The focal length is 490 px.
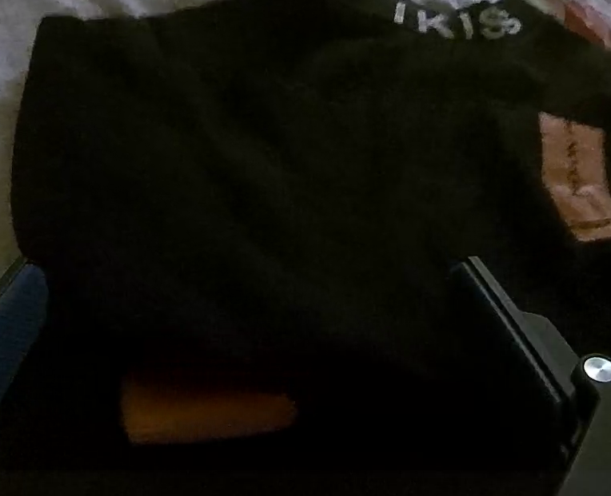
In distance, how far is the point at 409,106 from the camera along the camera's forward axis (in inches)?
8.29

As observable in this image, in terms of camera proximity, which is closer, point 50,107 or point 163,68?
point 50,107

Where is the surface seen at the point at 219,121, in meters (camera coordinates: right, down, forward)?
(-0.034, -0.050, 0.188)

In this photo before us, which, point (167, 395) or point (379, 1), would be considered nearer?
point (167, 395)

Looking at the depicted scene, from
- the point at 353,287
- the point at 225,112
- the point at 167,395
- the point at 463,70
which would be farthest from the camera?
the point at 463,70

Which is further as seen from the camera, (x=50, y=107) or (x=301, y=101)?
(x=301, y=101)

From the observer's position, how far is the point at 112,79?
18.4 cm

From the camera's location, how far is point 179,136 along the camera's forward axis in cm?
18.0

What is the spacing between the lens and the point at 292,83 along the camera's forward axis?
0.677 ft

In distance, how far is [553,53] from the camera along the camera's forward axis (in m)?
0.255

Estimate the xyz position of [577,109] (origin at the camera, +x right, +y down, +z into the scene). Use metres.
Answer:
(0.150, -0.066, 0.233)

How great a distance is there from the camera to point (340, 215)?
17.1 centimetres

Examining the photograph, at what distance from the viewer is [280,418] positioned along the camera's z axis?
135mm

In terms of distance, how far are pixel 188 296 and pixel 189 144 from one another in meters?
0.066

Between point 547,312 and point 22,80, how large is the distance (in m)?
0.241

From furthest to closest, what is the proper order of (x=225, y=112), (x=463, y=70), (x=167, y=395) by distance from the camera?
(x=463, y=70)
(x=225, y=112)
(x=167, y=395)

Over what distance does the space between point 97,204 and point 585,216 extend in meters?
0.194

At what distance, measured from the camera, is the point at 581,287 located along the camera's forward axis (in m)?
0.172

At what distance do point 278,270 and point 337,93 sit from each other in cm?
9.5

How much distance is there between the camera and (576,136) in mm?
214

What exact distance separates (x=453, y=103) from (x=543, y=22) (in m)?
0.121

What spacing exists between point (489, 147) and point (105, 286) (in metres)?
0.162

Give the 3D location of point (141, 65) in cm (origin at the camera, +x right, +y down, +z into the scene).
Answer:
(-7.0, -7.7, 19.2)
